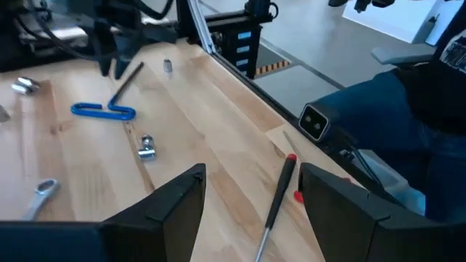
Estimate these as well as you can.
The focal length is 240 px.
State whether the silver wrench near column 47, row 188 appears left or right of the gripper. My answer: left.
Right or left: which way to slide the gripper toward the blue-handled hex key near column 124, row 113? Hmm, left.
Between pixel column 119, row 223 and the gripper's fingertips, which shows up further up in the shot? In the shot, the gripper's fingertips appear further up.
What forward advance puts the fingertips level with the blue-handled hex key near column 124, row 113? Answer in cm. 27.3cm or so.
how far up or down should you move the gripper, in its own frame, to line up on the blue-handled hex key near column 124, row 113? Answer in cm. You'd move 4.4cm down.
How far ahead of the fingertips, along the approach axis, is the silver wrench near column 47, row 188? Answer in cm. About 13.9cm.
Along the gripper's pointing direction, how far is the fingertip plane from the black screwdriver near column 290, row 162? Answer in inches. That'd be 7.4in.
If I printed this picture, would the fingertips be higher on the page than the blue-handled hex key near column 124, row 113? No.
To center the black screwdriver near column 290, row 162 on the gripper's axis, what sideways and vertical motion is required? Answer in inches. Move 2.5in right and 3.6in down.
